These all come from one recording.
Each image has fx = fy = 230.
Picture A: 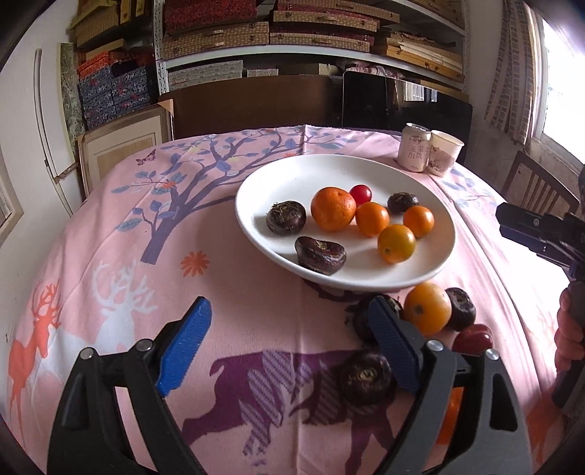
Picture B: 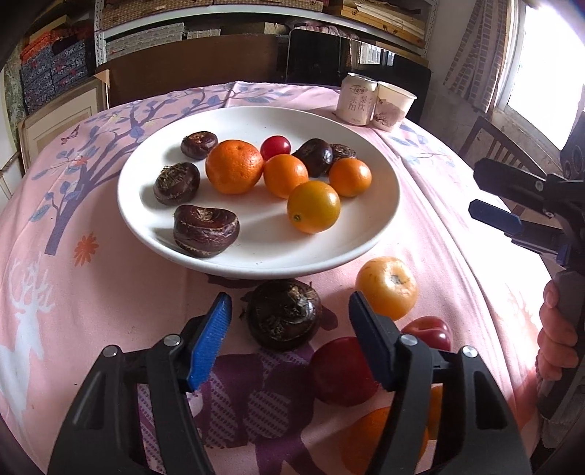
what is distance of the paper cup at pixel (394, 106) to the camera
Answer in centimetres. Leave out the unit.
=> 30.5
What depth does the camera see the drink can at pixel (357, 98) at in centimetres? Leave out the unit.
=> 30.5
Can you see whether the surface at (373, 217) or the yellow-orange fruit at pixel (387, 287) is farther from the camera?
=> surface at (373, 217)
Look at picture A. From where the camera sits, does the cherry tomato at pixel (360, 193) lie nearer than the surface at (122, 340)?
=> no
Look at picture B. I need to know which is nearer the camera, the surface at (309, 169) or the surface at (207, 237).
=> surface at (207, 237)
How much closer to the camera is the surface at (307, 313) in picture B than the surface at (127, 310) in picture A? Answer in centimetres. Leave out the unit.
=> 5.3
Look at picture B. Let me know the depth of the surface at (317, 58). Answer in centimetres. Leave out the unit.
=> 80.2
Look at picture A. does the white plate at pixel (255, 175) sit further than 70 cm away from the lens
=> no
